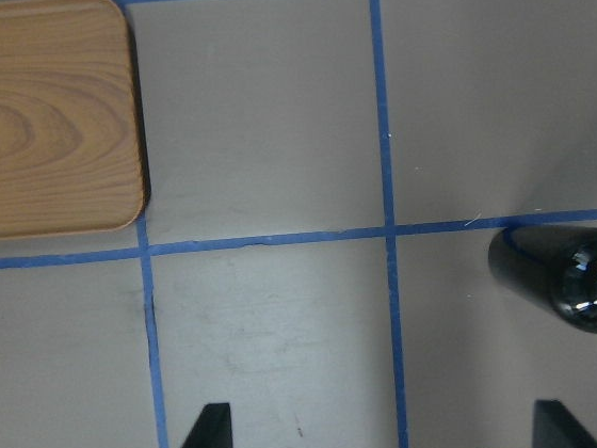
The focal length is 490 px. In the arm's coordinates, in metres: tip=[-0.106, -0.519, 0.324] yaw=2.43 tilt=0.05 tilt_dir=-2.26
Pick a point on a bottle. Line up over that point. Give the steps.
Bottle: at (592, 275)
Going straight down, the gripper lands at: (354, 274)
Offset right in the image ≈ 0.150 m
Offset up in the image ≈ 0.021 m
Image right, in the arm's axes = (cos(yaw), sin(yaw)) = (cos(2.43), sin(2.43)) = (-0.757, 0.653)
Image up, in the arm's axes = (-sin(yaw), cos(yaw)) = (-0.653, -0.757)
Move = offset right × image right + offset up × image up = 0.150 × (-0.757, 0.653) + 0.021 × (-0.653, -0.757) = (-0.127, 0.082) m
Goal = tip + move = (-0.106, -0.519) + (-0.127, 0.082) = (-0.233, -0.437) m
Distance to move = √((-0.127)² + 0.082²) = 0.151 m
Lined up to begin with (within 0.02 m)? 0.151 ≥ 0.02, so no
